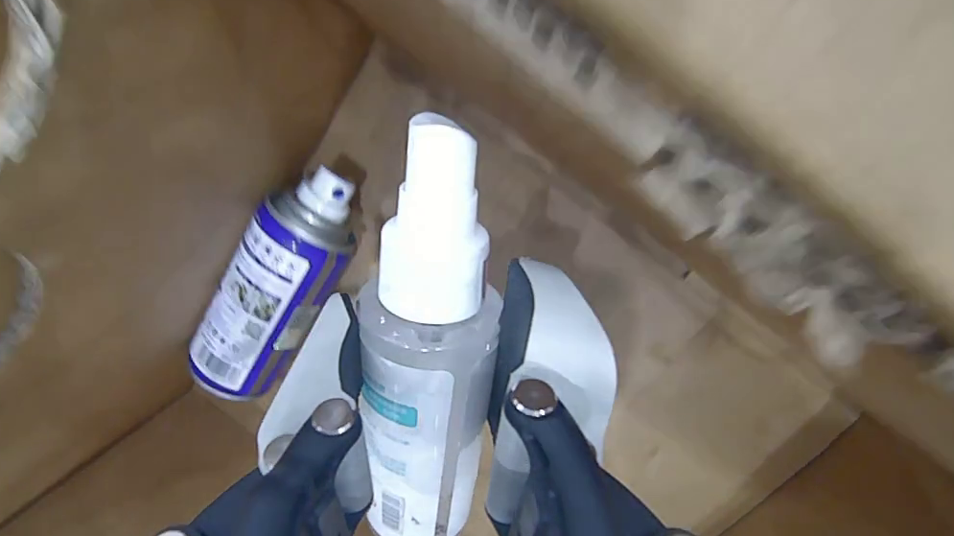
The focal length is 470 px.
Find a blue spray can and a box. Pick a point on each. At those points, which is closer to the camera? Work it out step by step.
Blue spray can: at (268, 296), depth ≈ 20.1 cm
Box: at (185, 88), depth ≈ 11.8 cm
Compare the depths: 11.8 < 20.1
Answer: box
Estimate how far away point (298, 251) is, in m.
0.193
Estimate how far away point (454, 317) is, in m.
0.108
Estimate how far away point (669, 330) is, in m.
0.223
